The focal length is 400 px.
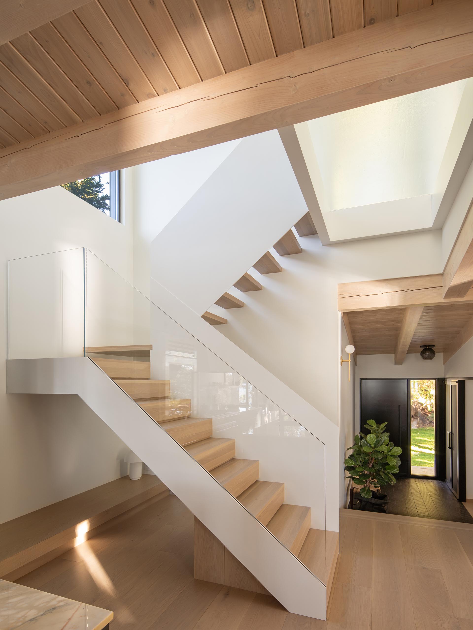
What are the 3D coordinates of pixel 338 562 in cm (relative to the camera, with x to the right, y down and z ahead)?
(79, 194, 315)

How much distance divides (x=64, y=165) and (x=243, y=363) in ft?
7.51

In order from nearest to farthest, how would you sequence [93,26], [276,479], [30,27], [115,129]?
[30,27]
[93,26]
[115,129]
[276,479]

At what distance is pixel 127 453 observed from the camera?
5.00m

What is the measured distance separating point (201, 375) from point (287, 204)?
166cm

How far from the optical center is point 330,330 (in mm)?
4121

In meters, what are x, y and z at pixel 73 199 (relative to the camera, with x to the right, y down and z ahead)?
(-1.83, -1.30, 4.53)

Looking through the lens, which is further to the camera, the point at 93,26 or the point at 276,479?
the point at 276,479

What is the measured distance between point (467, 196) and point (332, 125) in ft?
5.52

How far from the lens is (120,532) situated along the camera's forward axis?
12.2 ft

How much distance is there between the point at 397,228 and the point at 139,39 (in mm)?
2993

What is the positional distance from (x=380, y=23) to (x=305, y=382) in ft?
10.8

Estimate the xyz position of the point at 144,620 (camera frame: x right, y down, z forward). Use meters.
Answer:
(-0.55, 1.83, 2.40)

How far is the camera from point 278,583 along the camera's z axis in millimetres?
2549

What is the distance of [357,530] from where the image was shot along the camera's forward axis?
3.77 meters

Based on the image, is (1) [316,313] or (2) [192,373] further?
(1) [316,313]

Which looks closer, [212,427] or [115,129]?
[115,129]

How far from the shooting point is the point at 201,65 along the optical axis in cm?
156

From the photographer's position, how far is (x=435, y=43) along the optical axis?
1256mm

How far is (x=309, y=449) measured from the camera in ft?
9.20

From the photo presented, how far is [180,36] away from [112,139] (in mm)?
506

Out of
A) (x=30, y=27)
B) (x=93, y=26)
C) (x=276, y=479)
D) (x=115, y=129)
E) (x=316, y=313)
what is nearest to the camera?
(x=30, y=27)

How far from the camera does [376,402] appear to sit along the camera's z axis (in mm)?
7949
